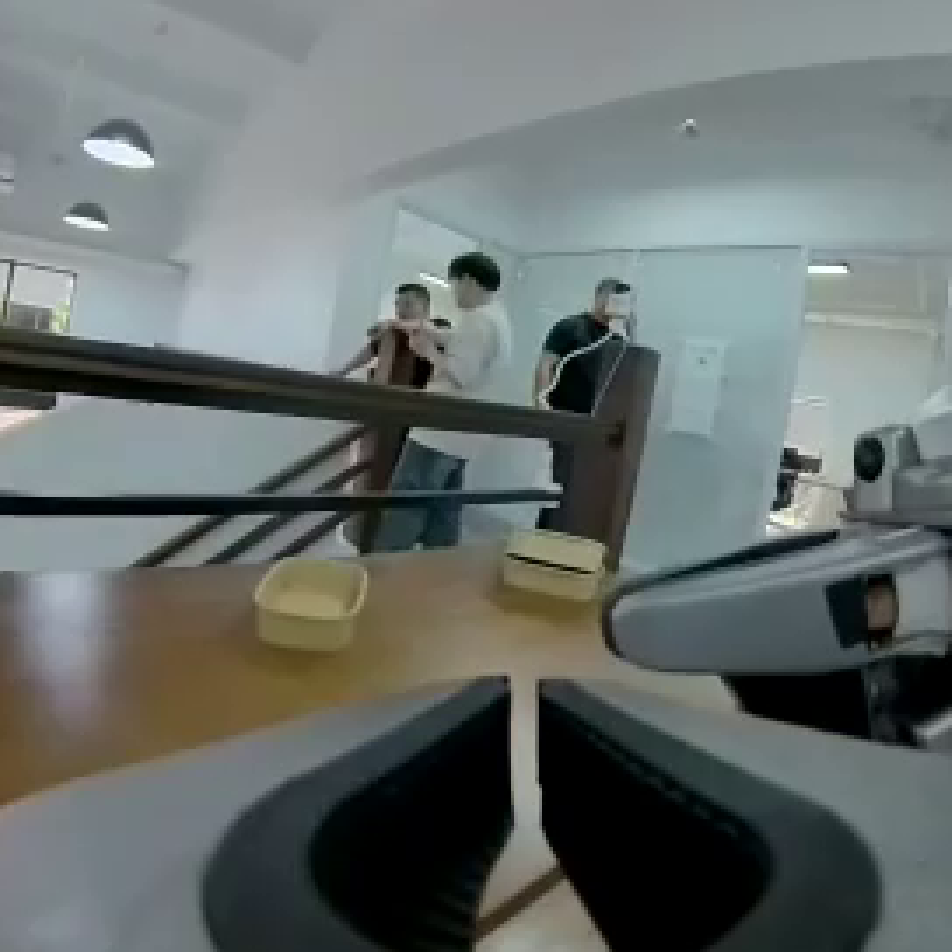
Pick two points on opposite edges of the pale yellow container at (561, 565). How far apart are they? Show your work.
True size ≈ 16.0 cm
Opposite edges: (507, 557), (604, 571)
Size in the image = sqrt((604 - 507)^2 + (571 - 557)^2) = 98 px
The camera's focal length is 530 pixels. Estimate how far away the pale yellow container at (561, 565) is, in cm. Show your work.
Distance from the camera = focal length * true size / size in the image = 530 * 16.0 / 98 = 86.5 cm
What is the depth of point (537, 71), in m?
1.961
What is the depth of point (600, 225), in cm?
388.5
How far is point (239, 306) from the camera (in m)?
4.135
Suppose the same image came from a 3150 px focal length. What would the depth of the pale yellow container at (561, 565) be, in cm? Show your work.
Distance from the camera = focal length * true size / size in the image = 3150 * 16.0 / 98 = 514.3 cm
